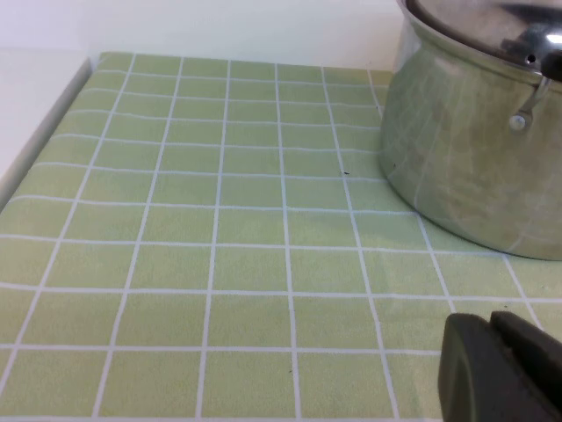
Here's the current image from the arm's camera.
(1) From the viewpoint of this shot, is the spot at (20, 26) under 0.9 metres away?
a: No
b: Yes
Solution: b
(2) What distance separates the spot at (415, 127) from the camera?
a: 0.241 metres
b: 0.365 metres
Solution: b
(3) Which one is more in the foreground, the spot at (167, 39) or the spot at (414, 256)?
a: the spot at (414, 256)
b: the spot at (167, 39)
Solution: a
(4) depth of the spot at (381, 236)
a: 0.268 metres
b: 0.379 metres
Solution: b
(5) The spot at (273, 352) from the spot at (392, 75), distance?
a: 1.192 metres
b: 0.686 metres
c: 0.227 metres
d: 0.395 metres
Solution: c
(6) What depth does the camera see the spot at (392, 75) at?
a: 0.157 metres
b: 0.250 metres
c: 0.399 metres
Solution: c
